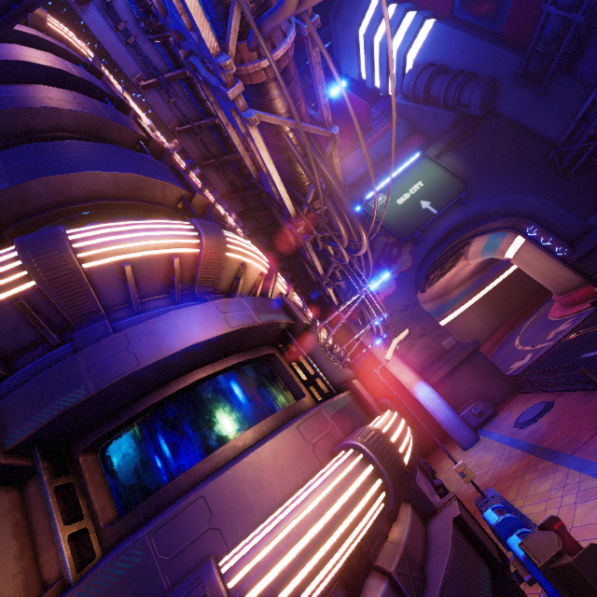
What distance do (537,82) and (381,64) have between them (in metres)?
17.1

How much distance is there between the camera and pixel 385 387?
80.6 feet

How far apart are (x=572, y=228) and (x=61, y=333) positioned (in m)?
32.5

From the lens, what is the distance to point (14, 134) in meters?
7.22

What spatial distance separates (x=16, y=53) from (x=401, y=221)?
2428 cm

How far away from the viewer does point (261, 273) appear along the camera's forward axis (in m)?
7.05

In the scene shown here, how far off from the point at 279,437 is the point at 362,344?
76.0 feet

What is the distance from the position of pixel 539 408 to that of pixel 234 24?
1864 cm

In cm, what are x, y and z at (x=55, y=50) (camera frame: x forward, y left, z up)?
(1081, 880, 897)

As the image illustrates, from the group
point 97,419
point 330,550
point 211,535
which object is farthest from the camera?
point 97,419

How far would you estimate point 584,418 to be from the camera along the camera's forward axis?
11000 millimetres

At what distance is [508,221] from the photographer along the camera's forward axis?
2778 centimetres

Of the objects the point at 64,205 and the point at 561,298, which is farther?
the point at 561,298

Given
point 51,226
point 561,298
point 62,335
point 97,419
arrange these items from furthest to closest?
point 561,298 > point 51,226 > point 62,335 > point 97,419

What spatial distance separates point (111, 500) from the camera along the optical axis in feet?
12.5

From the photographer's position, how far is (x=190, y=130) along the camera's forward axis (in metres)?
9.61

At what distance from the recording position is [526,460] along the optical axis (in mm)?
11406

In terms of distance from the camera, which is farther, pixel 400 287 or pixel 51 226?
pixel 400 287

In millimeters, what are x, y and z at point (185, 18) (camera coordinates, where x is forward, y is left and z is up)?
(5199, 1974, 4882)

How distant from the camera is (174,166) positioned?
849cm

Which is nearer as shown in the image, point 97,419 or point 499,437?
point 97,419

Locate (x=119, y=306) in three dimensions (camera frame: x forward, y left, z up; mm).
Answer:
(4844, 2899, -129)

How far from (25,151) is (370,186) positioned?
29301mm
